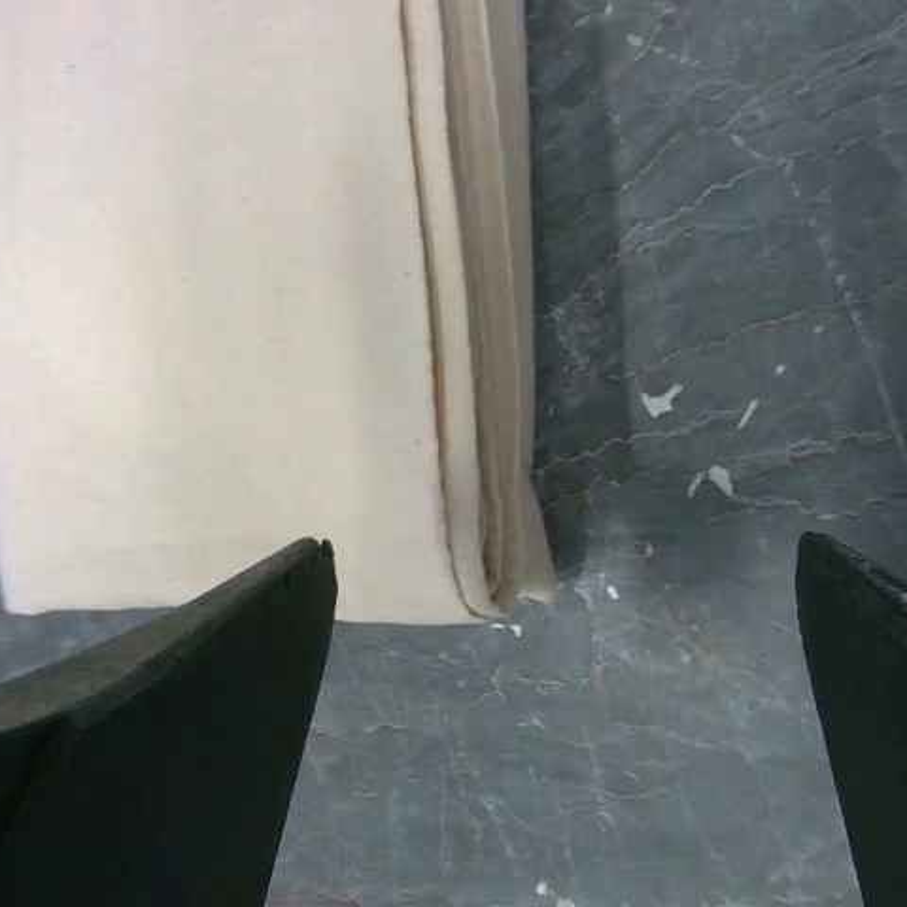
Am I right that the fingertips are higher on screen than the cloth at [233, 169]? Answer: no
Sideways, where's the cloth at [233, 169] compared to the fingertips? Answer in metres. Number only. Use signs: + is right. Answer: -0.079
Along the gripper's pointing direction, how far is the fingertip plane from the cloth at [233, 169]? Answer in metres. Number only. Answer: 0.097
